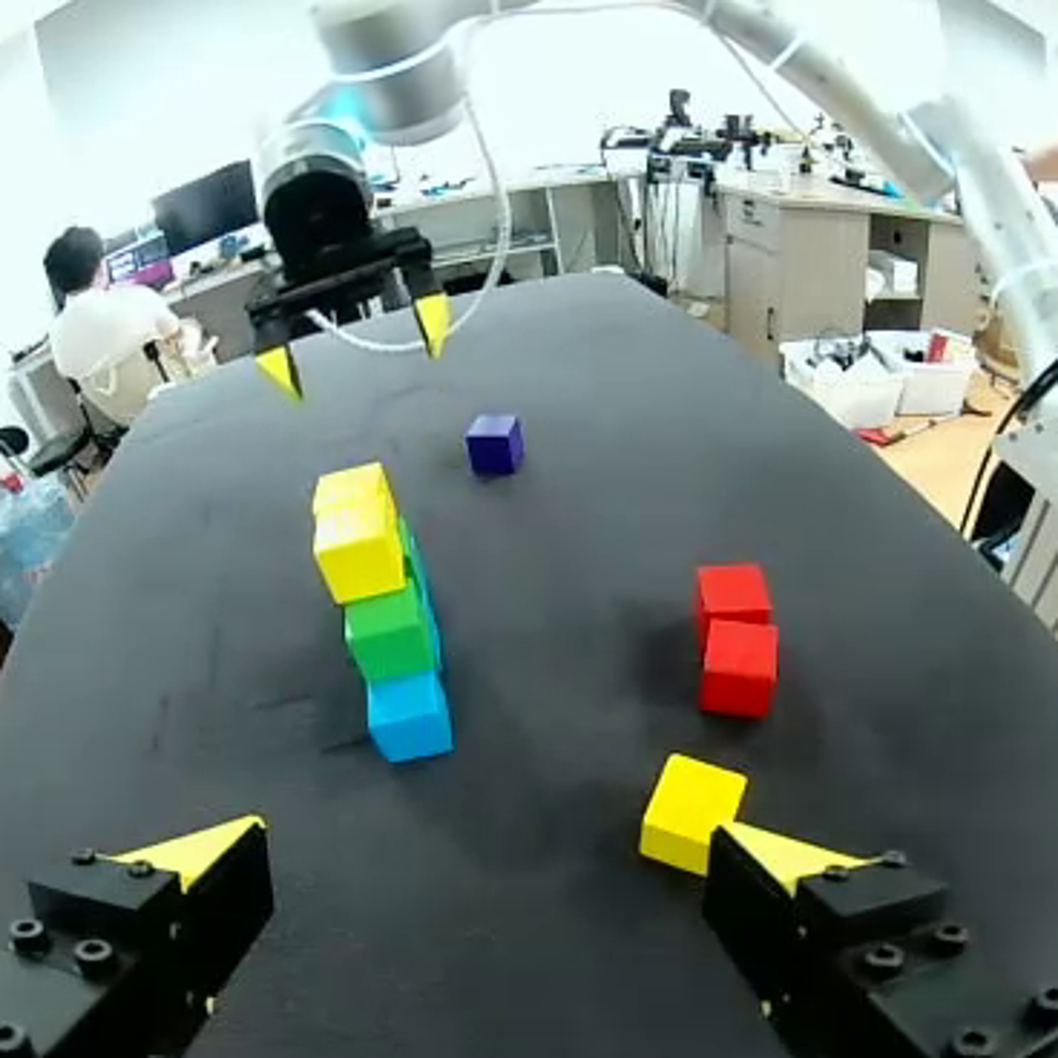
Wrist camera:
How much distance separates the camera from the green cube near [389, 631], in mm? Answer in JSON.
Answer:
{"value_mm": 240}
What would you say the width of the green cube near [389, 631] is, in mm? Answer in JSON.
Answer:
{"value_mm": 35}
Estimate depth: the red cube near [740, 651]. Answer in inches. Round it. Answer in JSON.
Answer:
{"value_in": 9}
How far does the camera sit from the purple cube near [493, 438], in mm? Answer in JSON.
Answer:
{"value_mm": 396}
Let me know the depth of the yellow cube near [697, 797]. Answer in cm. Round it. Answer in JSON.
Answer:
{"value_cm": 20}
